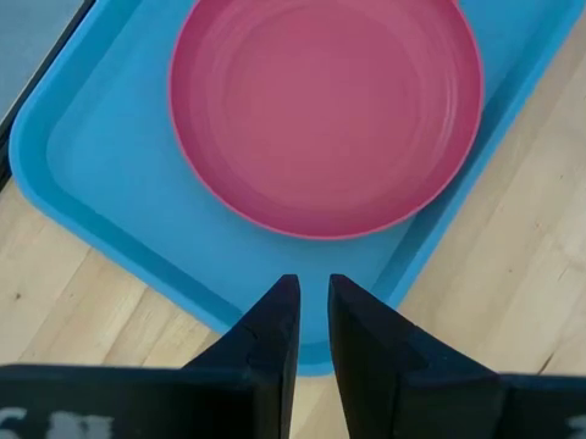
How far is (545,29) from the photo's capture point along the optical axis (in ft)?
1.133

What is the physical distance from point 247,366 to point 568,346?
0.366 metres

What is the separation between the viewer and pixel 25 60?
33.2 centimetres

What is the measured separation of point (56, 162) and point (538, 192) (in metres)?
0.412

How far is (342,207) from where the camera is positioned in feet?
1.043

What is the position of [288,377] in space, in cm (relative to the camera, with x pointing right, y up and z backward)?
(-0.1, -2.7, -6.7)

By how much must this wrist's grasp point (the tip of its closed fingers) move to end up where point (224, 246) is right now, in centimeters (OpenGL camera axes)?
(-6.2, -0.2, -21.4)

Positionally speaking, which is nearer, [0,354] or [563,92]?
[0,354]

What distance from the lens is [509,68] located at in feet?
1.148

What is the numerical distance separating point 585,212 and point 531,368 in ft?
0.455

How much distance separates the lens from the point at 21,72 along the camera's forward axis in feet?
1.085

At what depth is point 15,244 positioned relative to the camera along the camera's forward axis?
31.8 cm

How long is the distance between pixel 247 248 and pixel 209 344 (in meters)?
0.084

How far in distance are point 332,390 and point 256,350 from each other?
11.20 inches

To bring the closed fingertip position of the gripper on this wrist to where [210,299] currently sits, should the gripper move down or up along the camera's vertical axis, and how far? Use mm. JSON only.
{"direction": "down", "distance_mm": 43}

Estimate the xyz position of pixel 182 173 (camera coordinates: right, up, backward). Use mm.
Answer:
(-93, 39, -330)

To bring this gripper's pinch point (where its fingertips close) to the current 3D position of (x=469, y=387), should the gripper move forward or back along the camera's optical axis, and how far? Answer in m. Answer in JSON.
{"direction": "back", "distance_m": 0.067}

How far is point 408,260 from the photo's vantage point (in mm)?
316

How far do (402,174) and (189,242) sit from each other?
7.15 inches

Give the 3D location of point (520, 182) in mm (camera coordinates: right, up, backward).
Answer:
(194, 32, -344)

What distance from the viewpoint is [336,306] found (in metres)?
0.093

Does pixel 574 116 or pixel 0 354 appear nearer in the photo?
pixel 0 354

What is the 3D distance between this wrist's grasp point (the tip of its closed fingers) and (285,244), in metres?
0.217

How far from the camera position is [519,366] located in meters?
0.326
